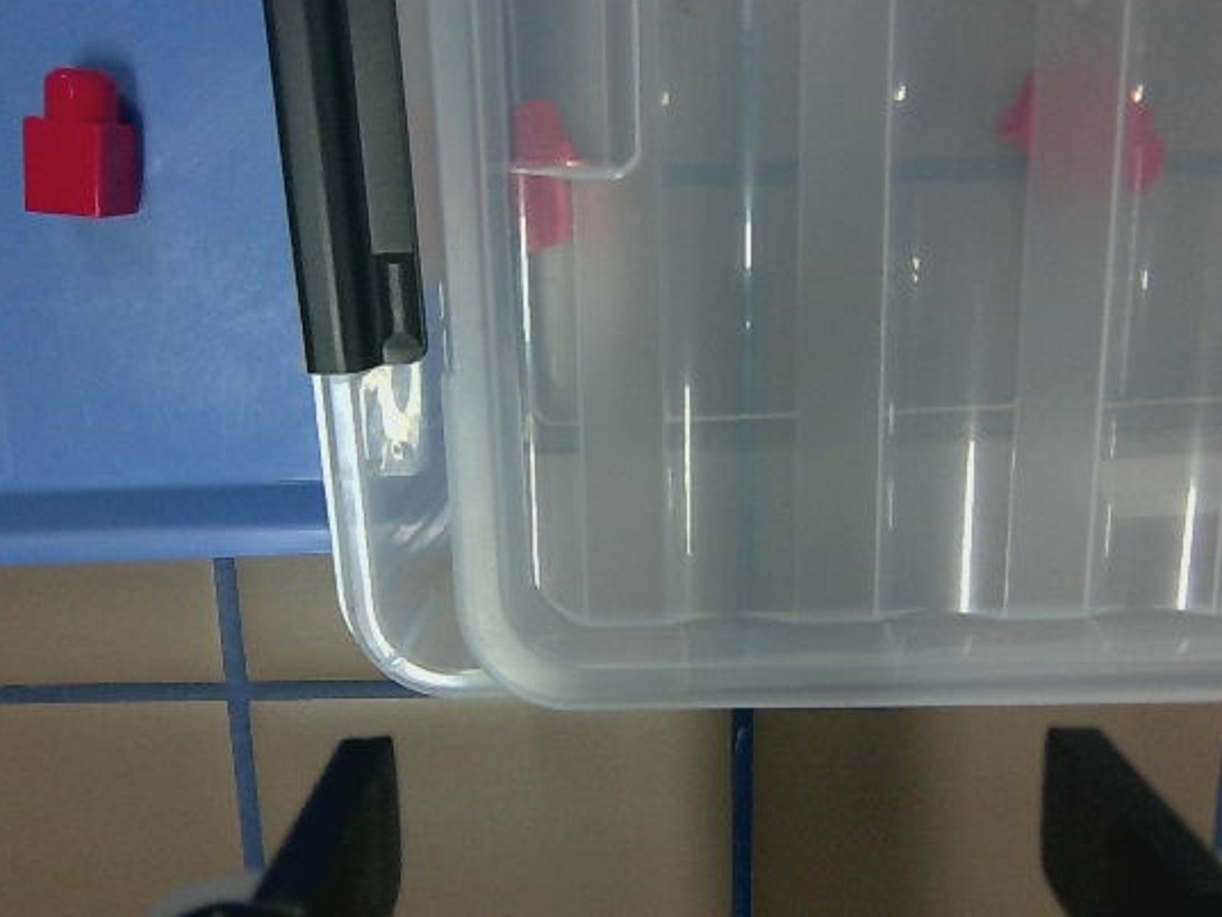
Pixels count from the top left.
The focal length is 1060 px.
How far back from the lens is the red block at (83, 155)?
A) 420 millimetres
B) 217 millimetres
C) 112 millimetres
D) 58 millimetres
A
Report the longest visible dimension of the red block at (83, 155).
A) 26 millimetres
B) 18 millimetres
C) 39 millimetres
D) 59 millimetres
D
